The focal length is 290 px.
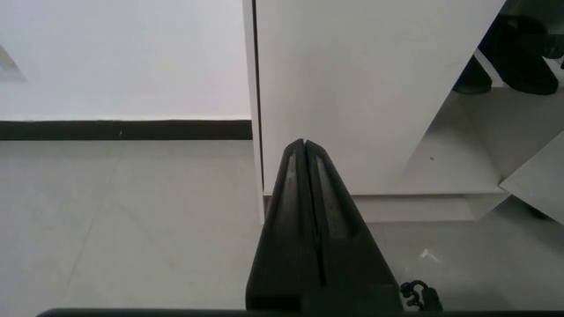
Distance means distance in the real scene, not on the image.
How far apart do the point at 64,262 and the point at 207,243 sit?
265 mm

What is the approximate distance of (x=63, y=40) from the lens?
517mm

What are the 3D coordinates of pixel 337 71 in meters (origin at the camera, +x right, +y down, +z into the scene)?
(0.063, -0.099, 0.316)

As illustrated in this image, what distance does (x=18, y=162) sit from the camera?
2.143 ft

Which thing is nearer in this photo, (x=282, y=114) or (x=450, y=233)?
(x=282, y=114)

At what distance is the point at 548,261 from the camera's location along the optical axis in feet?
1.86

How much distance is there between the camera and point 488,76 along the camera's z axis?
0.37 metres

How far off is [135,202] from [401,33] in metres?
0.58

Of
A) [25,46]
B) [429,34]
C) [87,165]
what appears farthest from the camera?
[87,165]

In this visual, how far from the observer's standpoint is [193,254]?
21.57 inches

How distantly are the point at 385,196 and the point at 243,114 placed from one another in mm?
362

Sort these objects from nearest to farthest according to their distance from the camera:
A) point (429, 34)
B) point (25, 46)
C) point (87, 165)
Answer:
point (429, 34) → point (25, 46) → point (87, 165)

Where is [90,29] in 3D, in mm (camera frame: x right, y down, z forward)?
(-337, -235, 505)

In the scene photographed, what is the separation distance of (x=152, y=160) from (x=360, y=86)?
52.1 centimetres

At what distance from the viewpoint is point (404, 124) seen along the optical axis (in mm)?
377

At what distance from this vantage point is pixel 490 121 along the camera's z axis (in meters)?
0.53

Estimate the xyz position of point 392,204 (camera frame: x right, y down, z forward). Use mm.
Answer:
(241, 92, 613)

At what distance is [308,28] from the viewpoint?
0.28 m

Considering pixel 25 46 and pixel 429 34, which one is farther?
pixel 25 46

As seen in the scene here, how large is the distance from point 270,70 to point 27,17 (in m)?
0.48

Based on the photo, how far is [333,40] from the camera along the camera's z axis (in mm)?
286

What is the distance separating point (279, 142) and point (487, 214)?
1.750 feet

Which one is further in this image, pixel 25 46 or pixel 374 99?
pixel 25 46
